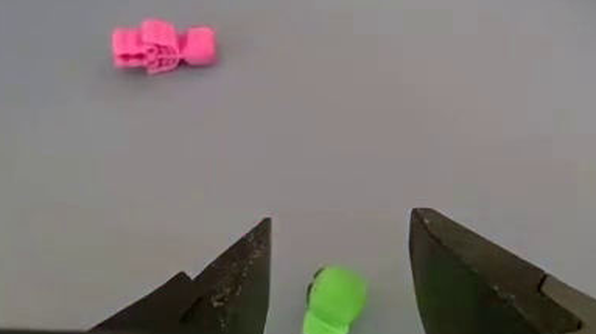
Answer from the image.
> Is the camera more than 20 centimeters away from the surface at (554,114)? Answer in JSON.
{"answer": false}
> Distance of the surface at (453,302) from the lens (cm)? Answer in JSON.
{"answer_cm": 8.3}
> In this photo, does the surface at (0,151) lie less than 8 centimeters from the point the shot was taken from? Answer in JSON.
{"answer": false}
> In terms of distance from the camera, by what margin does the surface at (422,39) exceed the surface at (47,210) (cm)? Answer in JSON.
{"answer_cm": 2.6}
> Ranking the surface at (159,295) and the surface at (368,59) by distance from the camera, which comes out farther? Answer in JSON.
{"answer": "surface at (368,59)"}
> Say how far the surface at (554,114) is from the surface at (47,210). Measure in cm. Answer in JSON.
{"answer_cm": 16.8}
